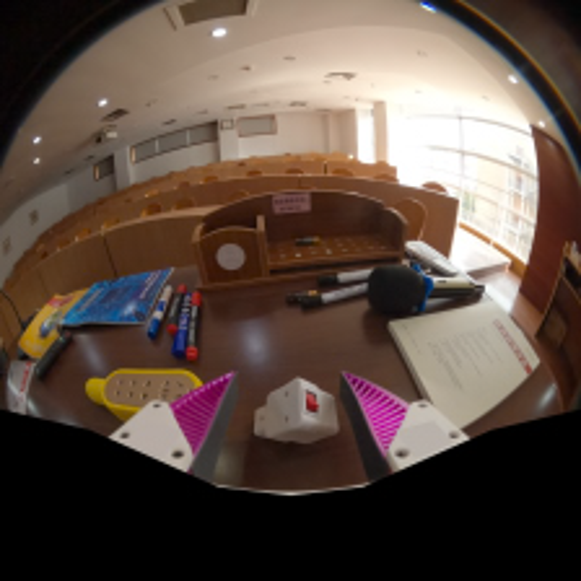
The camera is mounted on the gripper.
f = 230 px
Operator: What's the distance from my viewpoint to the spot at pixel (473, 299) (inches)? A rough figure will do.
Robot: 13
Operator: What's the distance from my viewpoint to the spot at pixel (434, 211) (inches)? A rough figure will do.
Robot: 73
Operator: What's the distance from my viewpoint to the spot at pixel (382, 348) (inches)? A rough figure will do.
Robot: 10
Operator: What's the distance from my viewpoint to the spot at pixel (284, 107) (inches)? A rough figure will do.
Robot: 182
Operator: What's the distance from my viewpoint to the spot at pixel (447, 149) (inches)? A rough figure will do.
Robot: 122
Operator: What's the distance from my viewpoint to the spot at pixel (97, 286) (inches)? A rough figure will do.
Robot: 18
